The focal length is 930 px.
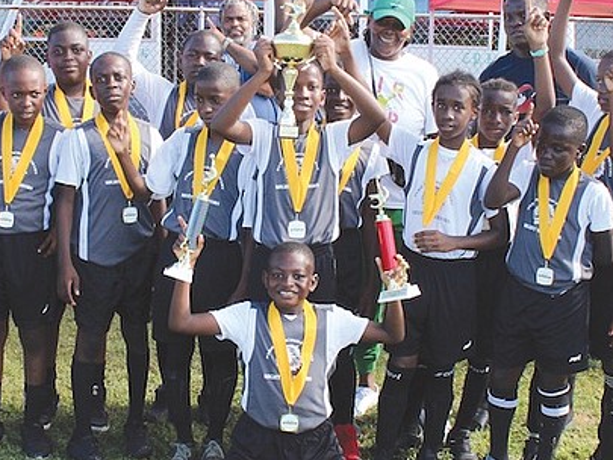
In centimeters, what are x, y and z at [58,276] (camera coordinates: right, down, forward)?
(-110, 20, 411)

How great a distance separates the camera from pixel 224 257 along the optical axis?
4110 mm

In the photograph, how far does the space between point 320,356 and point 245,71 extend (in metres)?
1.86

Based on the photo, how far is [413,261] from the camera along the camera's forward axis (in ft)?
13.4

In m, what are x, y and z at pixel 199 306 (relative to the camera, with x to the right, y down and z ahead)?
(-0.47, 0.34, 4.11)

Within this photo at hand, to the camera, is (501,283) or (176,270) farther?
(501,283)

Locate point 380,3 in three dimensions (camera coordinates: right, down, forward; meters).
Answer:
(0.36, -1.10, 4.53)

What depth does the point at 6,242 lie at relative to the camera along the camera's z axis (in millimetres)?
4076

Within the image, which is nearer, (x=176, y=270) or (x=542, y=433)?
(x=176, y=270)

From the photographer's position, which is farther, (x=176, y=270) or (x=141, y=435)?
(x=141, y=435)

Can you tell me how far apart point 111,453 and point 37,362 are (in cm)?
55

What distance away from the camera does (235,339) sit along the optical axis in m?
3.72

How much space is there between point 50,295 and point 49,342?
0.33 m

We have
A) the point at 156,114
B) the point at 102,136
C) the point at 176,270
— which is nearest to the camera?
the point at 176,270

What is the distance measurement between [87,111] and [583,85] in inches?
94.9

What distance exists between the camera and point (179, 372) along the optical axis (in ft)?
14.0

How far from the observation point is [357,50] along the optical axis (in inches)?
185

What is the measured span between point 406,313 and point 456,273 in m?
0.28

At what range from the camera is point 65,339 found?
612 cm

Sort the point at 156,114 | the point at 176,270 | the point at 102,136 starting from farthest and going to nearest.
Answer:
the point at 156,114
the point at 102,136
the point at 176,270

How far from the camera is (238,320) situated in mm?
3720

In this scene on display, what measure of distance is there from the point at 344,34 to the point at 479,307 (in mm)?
1393

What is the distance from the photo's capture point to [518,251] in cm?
399
